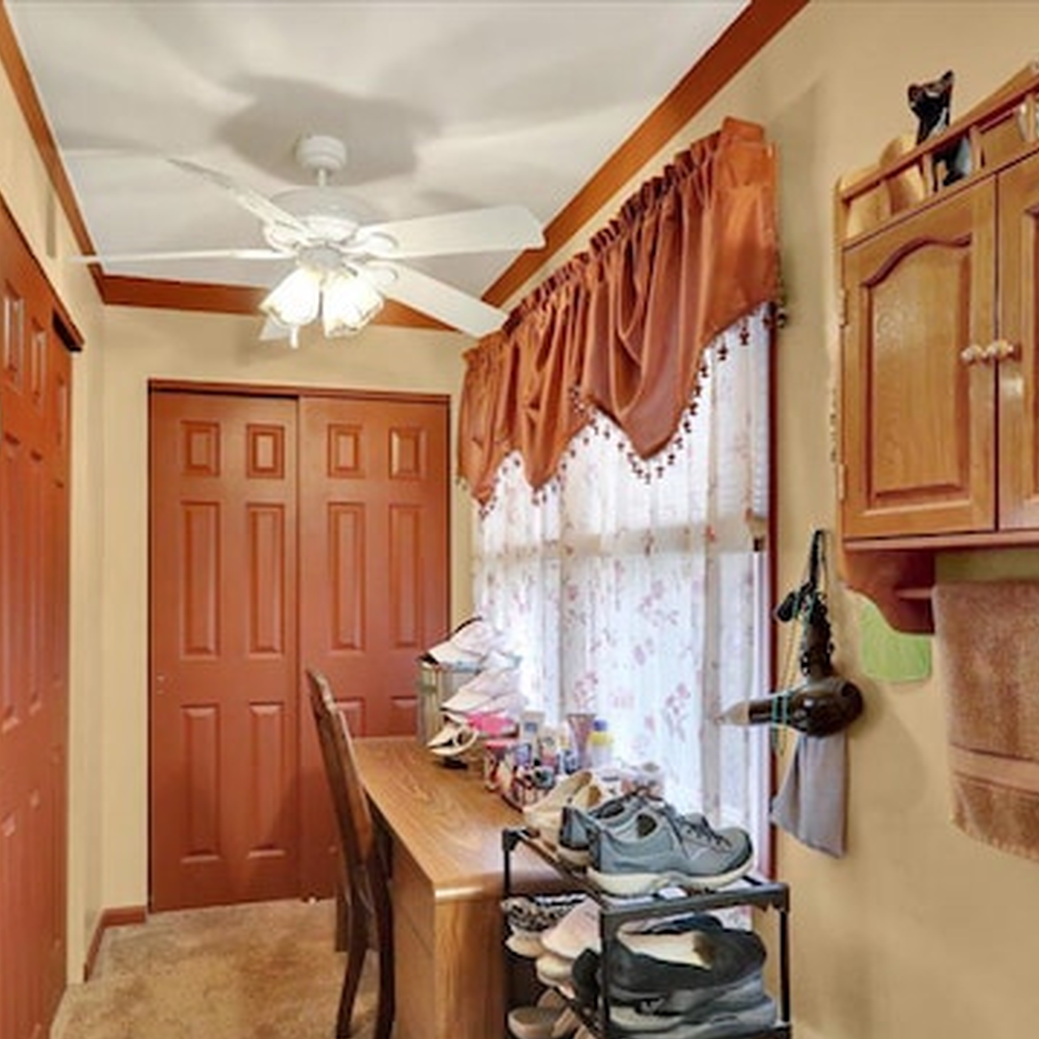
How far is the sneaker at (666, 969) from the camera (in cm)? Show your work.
Opposite edges: (572, 983), (763, 943)
Physical span across the line of sight ≈ 31.7 cm
Span in pixels = √((763 - 572)² + (983 - 943)²) = 195 px
Focal length ≈ 940 px
Depth = focal length × physical span / span in pixels = 940 × 31.7 / 195 = 152.8 cm
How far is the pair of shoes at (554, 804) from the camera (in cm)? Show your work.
Opposite edges: (594, 771), (536, 834)
Physical span across the line of sight ≈ 17.0 cm
Span in pixels = √((594 - 536)² + (834 - 771)²) = 86 px
Depth = focal length × physical span / span in pixels = 940 × 17.0 / 86 = 185.8 cm
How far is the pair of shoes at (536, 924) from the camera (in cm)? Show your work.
Opposite edges: (502, 902), (583, 902)
Physical span across the line of sight ≈ 16.3 cm
Span in pixels = 583 - 502 = 81 px
Depth = focal length × physical span / span in pixels = 940 × 16.3 / 81 = 189.2 cm
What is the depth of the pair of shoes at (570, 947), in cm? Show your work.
Opposite edges: (596, 904), (541, 979)
Physical span across the line of sight ≈ 16.5 cm
Span in pixels = √((596 - 541)² + (979 - 904)²) = 93 px
Depth = focal length × physical span / span in pixels = 940 × 16.5 / 93 = 166.8 cm
